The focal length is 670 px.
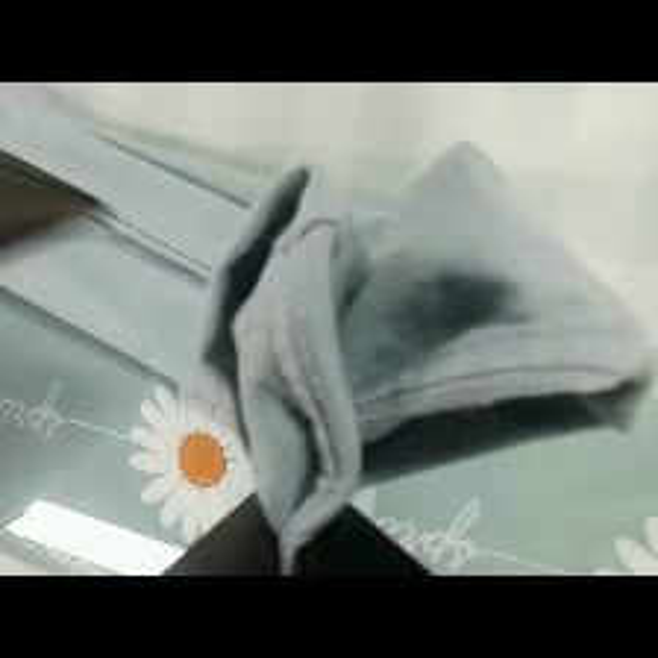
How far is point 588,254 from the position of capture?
1.168 feet

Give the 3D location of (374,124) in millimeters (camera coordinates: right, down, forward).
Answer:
(52, -141, 393)

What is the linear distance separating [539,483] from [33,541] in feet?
1.306

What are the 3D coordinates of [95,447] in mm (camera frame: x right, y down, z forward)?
(-145, 62, 514)

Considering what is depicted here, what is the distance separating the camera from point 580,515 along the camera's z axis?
0.377 metres

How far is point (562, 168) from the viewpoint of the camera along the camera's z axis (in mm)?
355

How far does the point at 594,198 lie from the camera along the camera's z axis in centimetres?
35.1

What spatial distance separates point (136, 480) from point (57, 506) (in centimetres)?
8.5

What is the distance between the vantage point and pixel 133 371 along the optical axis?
487 millimetres

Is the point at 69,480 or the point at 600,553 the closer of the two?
the point at 600,553

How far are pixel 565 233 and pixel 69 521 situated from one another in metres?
0.415

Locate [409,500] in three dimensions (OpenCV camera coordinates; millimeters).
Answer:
(77, 83, 415)

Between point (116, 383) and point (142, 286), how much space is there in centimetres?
7.9

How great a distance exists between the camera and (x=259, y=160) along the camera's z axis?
0.425 m

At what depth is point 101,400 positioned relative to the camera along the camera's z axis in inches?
19.83

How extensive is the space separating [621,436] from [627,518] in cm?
4.6

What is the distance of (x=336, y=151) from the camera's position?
0.404m

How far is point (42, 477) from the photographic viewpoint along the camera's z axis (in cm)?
54.0

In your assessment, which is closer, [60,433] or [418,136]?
[418,136]

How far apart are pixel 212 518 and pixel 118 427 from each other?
0.098 metres

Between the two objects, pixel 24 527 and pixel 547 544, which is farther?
pixel 24 527
